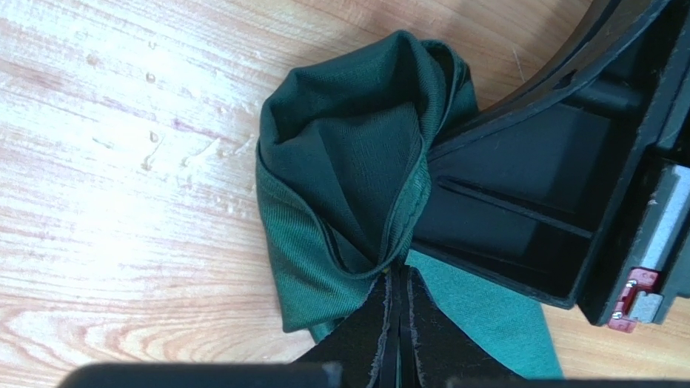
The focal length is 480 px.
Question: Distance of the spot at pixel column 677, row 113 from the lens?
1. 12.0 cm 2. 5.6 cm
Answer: 1.

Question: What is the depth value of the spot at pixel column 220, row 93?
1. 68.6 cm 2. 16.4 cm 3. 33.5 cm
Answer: 2.

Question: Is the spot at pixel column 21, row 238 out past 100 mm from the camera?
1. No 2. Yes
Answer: 2.

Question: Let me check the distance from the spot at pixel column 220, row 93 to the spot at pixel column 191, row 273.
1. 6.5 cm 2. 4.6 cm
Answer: 1.

